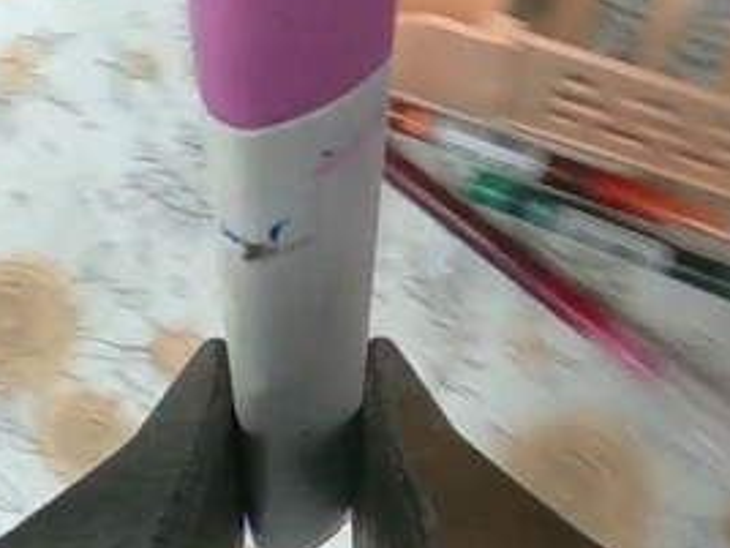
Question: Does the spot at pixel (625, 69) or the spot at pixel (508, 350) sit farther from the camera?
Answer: the spot at pixel (508, 350)

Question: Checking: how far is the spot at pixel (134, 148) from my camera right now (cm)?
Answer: 35.7 centimeters

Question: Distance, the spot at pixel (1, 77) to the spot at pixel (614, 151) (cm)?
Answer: 18.8 centimeters

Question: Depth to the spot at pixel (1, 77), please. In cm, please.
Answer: 36.2 centimeters

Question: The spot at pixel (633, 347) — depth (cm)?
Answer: 33.5 centimeters

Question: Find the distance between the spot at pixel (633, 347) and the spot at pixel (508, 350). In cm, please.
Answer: 3.5 centimeters

